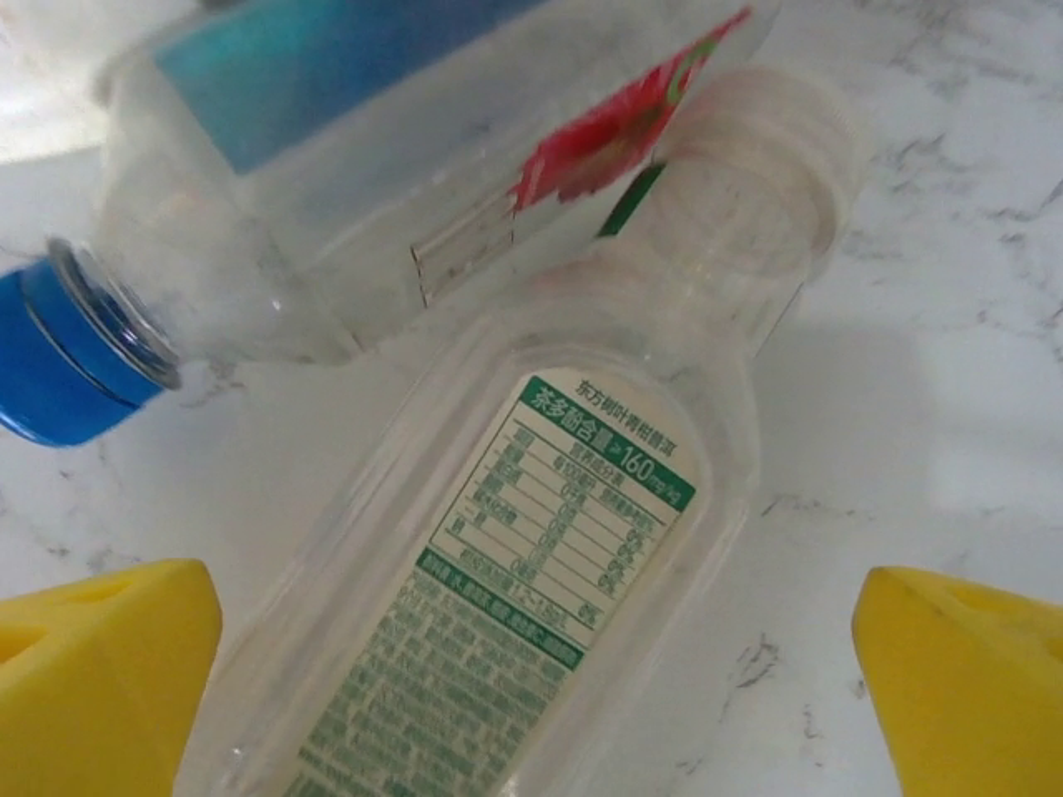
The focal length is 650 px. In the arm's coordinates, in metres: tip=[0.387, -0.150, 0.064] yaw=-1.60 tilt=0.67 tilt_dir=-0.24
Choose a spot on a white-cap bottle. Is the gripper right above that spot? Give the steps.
White-cap bottle: pixel (565, 500)
Where the gripper would land: (535, 598)
Gap right in the image ~ 0.003 m
Gap up in the image ~ 0.014 m
Image right, in the arm's axes = (cos(yaw), sin(yaw)) = (cos(-1.60), sin(-1.60)) = (-0.029, -1.000)
Image up, in the arm's axes = (-sin(yaw), cos(yaw)) = (1.000, -0.029)
Move = gap right * image right + gap up * image up = 0.003 * (-0.029, -1.000) + 0.014 * (1.000, -0.029) = (0.014, -0.003) m
Goal = tip + move = (0.387, -0.150) + (0.014, -0.003) = (0.401, -0.153) m
Length of the move = sqrt(0.014**2 + (-0.003)**2) = 0.014 m
Lined up (within 0.02 m)? 0.014 < 0.02, so yes
